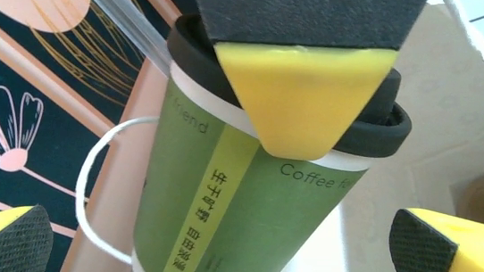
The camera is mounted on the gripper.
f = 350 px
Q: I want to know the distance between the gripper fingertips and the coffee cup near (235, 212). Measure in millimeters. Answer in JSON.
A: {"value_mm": 20}
